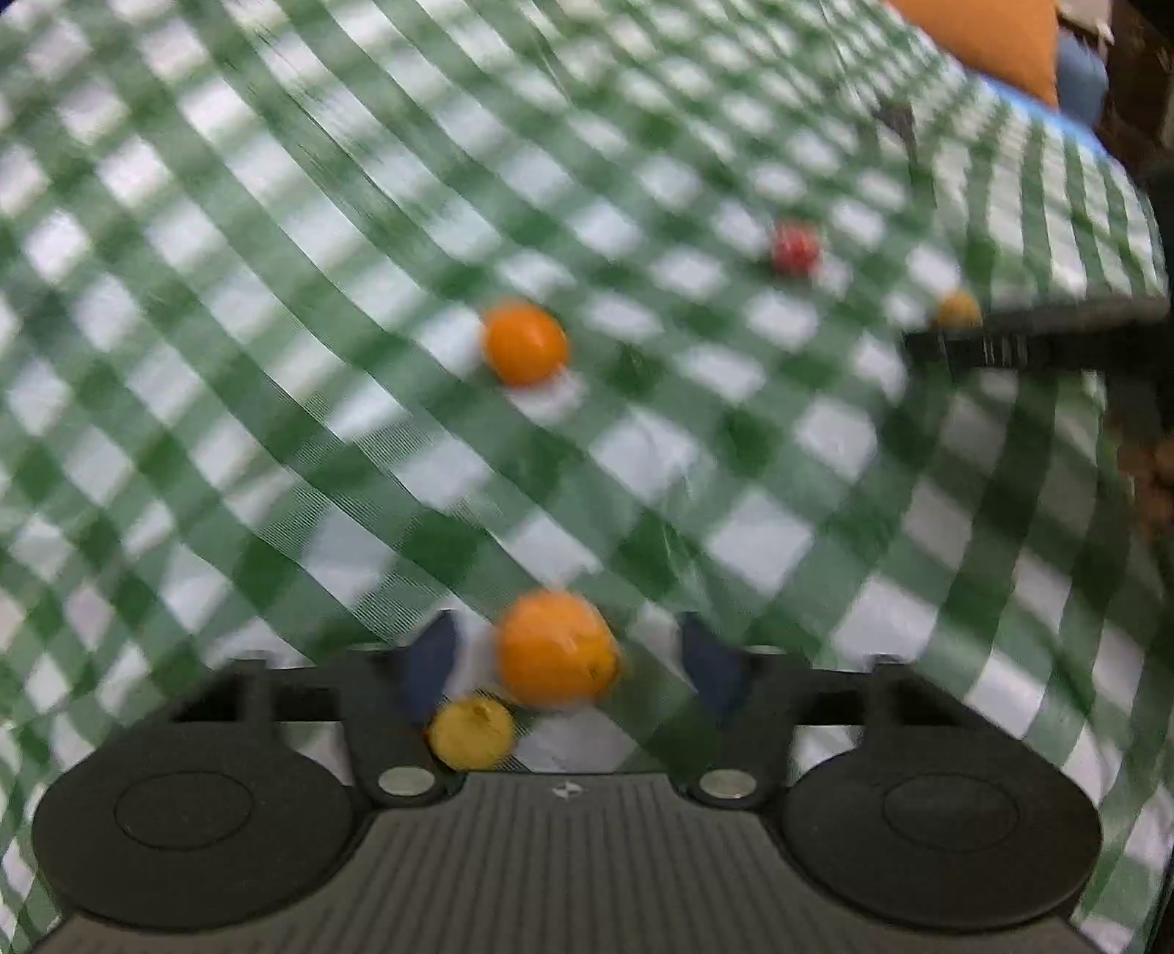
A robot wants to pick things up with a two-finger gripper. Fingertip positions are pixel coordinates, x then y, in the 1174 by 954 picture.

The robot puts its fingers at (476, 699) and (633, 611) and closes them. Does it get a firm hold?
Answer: Yes

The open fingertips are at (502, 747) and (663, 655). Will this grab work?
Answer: No

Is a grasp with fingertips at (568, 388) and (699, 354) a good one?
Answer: No

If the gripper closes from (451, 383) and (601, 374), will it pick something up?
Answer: No

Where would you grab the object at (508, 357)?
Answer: [[462, 369], [589, 337]]

